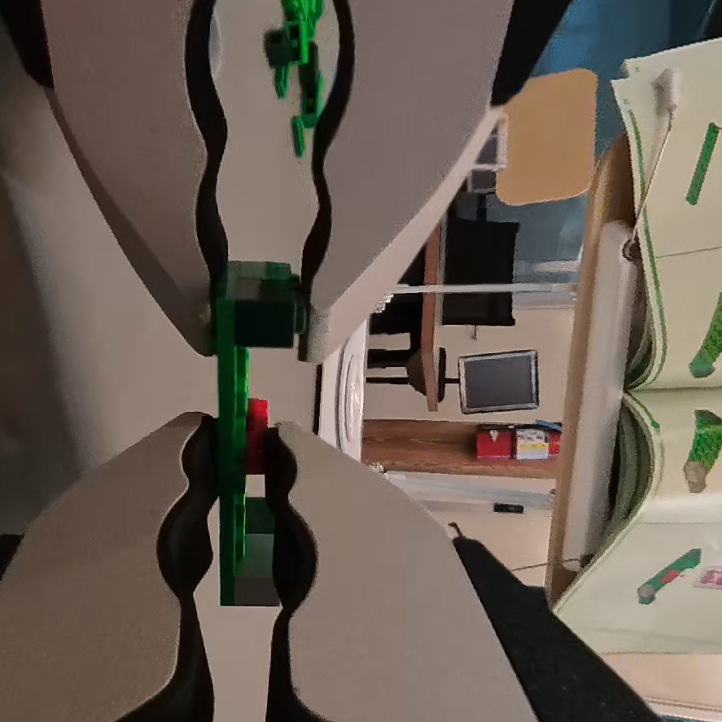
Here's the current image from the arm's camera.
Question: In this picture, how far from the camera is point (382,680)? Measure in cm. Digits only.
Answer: 7.0

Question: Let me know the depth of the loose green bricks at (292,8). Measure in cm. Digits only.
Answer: 31.3

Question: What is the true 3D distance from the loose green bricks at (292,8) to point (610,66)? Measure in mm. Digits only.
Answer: 4854

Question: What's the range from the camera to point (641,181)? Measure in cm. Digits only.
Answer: 40.3

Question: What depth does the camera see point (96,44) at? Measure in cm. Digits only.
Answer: 9.9

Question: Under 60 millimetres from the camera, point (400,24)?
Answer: no

